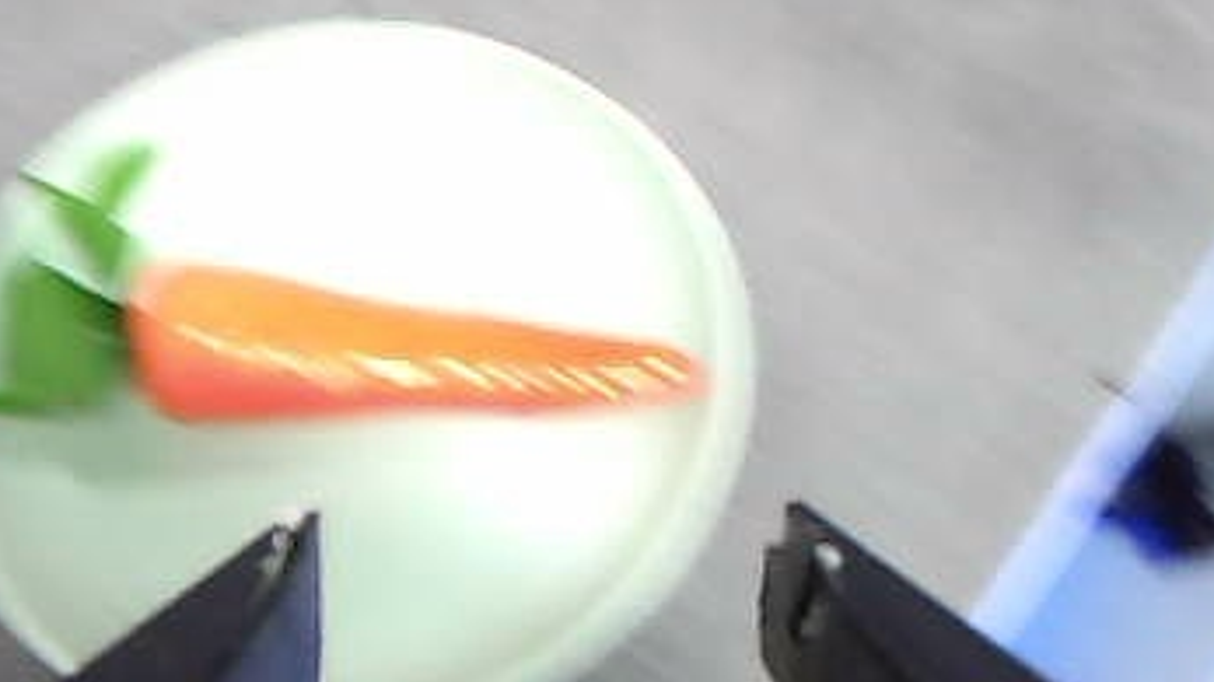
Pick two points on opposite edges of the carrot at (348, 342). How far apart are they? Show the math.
Real size ≈ 13.7 cm
Edge pixels: (131, 342), (659, 342)
Size in the image = 659 − 131 = 528 px
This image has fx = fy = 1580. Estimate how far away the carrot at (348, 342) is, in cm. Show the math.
Depth = focal length × real size / size in the image = 1580 × 13.7 / 528 = 41.0 cm
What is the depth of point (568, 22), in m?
0.484
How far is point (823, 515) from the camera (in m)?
0.405
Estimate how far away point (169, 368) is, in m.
0.401
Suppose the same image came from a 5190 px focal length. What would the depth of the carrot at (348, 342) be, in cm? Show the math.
Depth = focal length × real size / size in the image = 5190 × 13.7 / 528 = 134.7 cm
